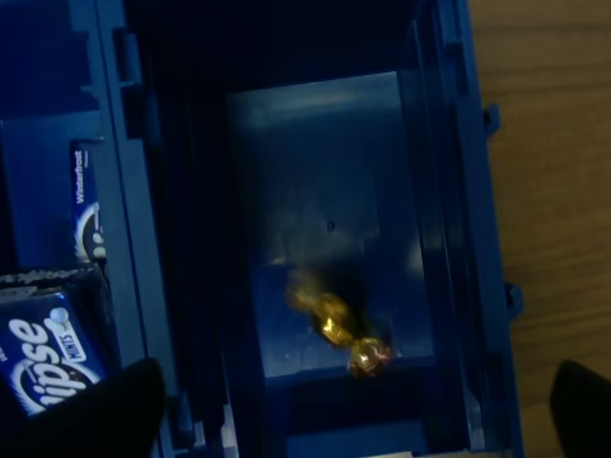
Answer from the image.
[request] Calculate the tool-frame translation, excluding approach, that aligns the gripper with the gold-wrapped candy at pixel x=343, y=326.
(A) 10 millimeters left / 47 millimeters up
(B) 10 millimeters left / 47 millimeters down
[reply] (B) 10 millimeters left / 47 millimeters down
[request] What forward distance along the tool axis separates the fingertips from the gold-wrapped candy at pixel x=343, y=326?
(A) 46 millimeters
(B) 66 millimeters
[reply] (B) 66 millimeters
